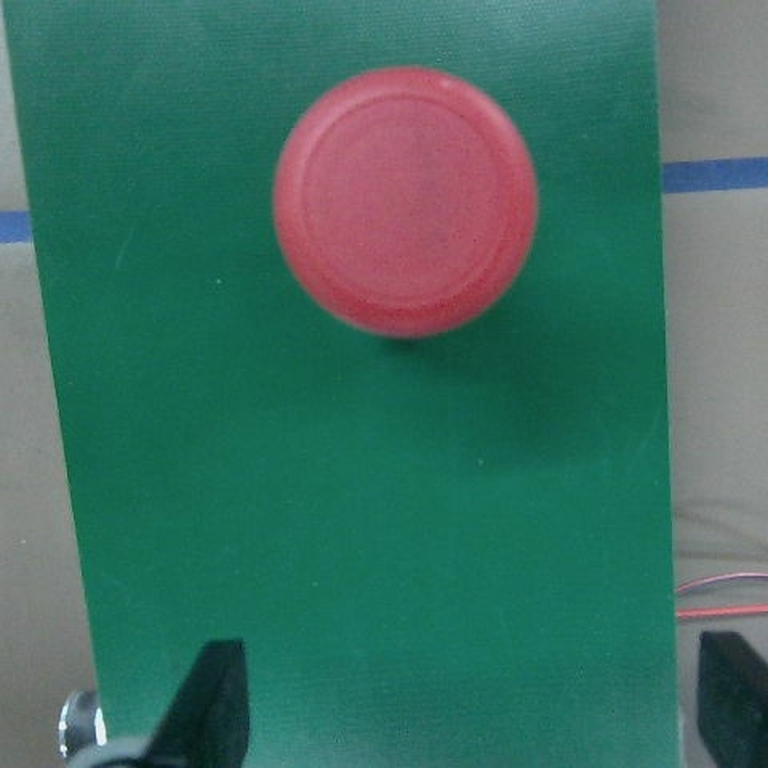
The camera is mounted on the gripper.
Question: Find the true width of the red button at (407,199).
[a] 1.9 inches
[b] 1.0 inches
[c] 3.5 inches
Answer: [a]

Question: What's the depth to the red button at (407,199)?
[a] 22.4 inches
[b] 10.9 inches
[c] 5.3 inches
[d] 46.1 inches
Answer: [c]

